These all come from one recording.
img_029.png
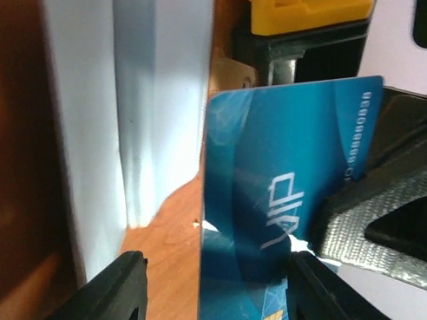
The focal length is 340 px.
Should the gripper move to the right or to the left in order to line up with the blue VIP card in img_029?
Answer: Right.
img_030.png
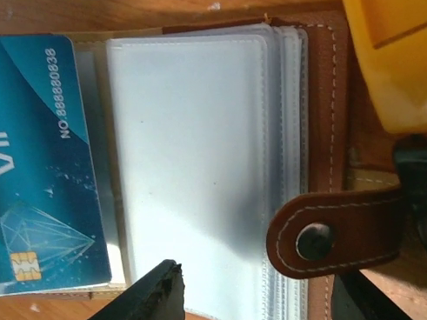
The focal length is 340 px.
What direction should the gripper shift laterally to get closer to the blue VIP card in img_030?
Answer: Left.
